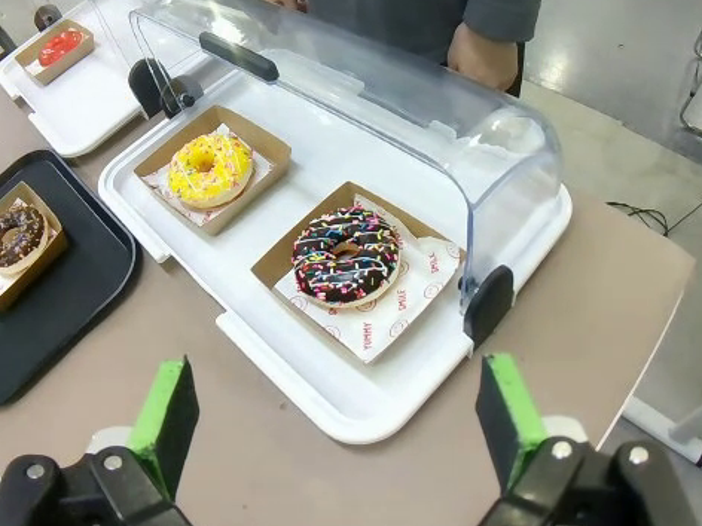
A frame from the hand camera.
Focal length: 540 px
Would a gripper entering from the right border of the photo reach the yellow donut sooner than one entering from the left border? no
Imagine arms parked at each side of the frame. Which arm, right or left, would need to stretch more to reach the yellow donut? right
